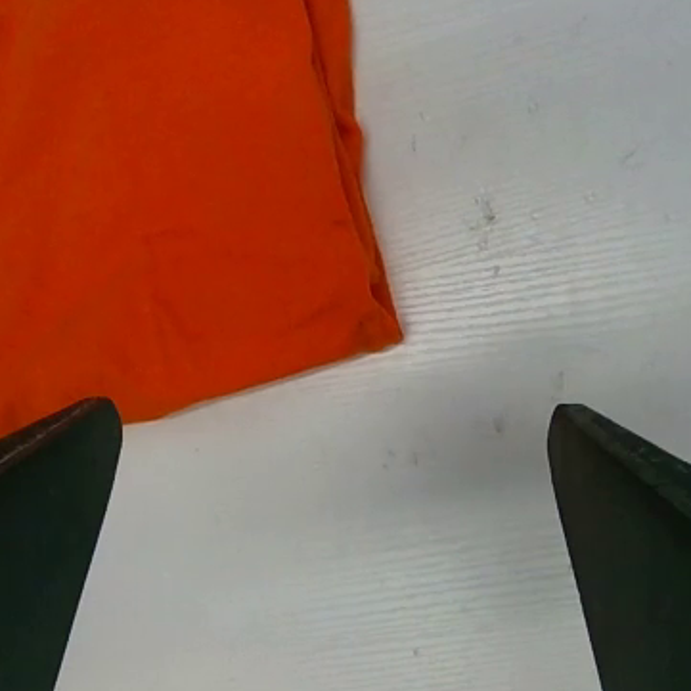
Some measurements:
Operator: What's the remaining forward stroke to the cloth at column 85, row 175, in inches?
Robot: around 7.0 inches
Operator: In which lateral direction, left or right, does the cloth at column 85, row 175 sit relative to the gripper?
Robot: left
